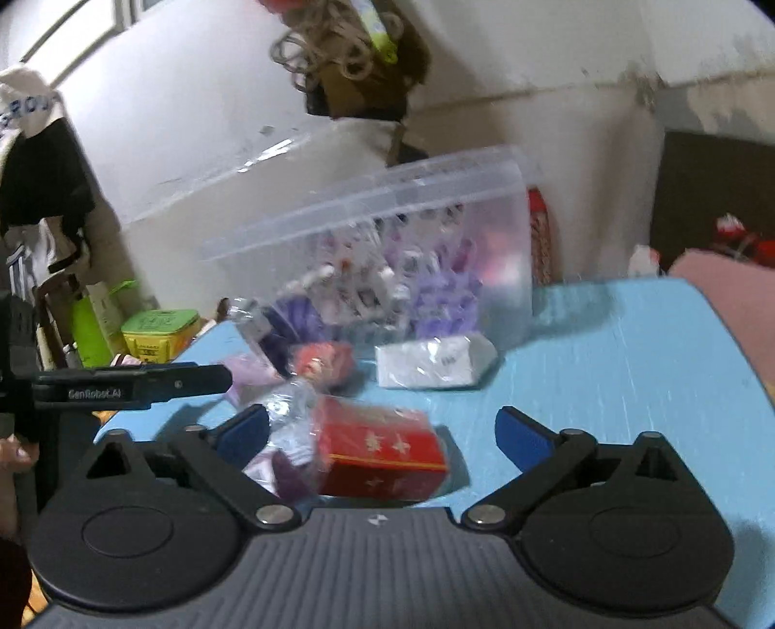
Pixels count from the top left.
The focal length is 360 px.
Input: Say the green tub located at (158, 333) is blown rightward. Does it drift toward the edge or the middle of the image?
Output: The middle.
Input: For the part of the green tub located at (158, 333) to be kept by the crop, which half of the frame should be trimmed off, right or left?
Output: Right.
